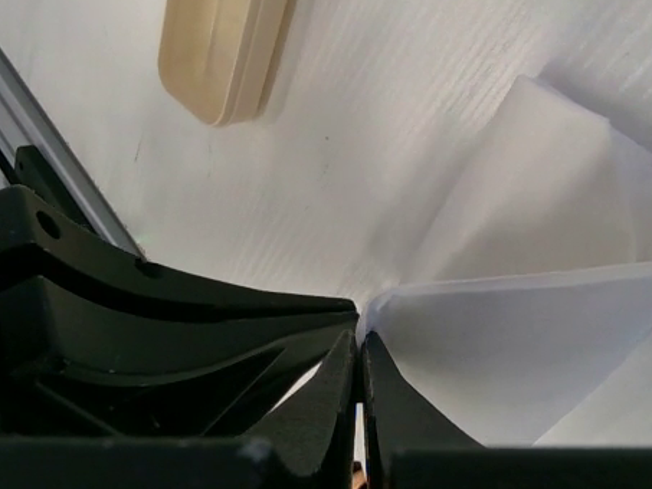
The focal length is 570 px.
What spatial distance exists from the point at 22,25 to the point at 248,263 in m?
0.24

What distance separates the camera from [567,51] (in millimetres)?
154

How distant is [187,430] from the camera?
0.17 m

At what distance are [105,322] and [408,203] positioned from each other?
11.1 cm

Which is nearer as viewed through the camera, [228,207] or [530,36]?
[530,36]

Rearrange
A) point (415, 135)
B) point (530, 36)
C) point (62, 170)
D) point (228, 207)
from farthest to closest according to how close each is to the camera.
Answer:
1. point (62, 170)
2. point (228, 207)
3. point (415, 135)
4. point (530, 36)

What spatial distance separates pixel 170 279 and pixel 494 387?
0.10 m

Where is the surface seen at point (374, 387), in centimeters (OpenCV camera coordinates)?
(0.9, 2.6, 10.1)

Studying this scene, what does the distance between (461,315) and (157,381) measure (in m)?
0.07

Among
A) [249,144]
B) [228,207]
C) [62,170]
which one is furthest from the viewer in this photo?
[62,170]

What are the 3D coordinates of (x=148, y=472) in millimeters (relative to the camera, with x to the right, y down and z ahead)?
(-10, 13, 33)

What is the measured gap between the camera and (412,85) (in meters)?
0.19

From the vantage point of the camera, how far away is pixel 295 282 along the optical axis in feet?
0.84

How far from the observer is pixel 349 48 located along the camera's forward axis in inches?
8.10

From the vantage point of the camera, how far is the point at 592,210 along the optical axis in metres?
0.15

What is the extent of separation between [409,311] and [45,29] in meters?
0.33

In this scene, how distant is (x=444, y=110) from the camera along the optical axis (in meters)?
0.18

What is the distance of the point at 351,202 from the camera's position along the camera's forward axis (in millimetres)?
221

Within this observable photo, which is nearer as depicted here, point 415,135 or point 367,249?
point 415,135

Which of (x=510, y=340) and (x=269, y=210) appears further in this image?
(x=269, y=210)

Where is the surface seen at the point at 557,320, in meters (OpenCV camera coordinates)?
(0.058, 0.019, 0.136)

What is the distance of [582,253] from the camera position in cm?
15.9

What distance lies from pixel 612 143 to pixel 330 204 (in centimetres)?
11.2
